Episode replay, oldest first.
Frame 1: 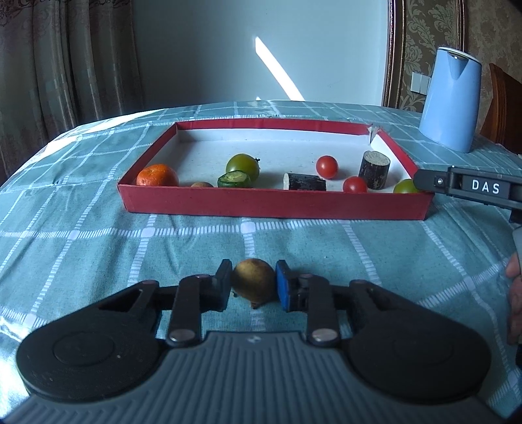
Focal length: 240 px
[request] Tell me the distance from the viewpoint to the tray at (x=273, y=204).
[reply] Roughly 8.1 inches from the viewpoint.
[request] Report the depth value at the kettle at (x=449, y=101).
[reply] The kettle at (x=449, y=101) sits about 14.1 inches away.
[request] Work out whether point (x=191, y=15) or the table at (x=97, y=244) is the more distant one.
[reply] I think point (x=191, y=15).
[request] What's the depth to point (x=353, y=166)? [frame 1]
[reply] Maybe 11.6 inches.
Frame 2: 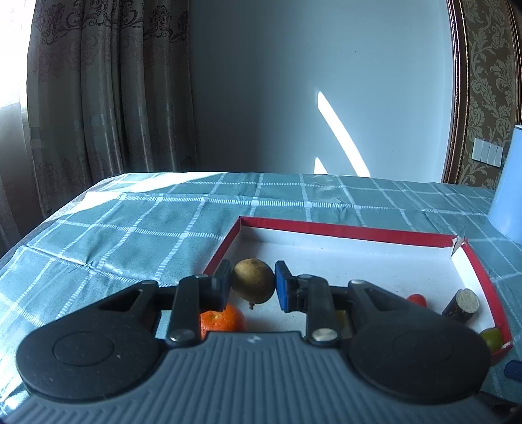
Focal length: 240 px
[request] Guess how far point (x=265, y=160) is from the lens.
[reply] Roughly 45.3 inches.
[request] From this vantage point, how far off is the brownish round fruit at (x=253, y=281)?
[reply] It's roughly 5.1 inches from the lens.
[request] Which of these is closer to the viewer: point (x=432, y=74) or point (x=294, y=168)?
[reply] The closer one is point (x=432, y=74).
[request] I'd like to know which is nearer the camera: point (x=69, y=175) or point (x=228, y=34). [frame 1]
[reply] That's point (x=69, y=175).
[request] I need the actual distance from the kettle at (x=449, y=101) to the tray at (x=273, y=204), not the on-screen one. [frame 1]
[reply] They're about 19.2 inches apart.
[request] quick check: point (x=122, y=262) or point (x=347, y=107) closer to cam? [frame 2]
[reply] The closer one is point (x=122, y=262).
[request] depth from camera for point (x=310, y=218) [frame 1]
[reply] Point (x=310, y=218) sits about 8.4 inches away.
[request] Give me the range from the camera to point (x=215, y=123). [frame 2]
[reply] About 45.3 inches from the camera.
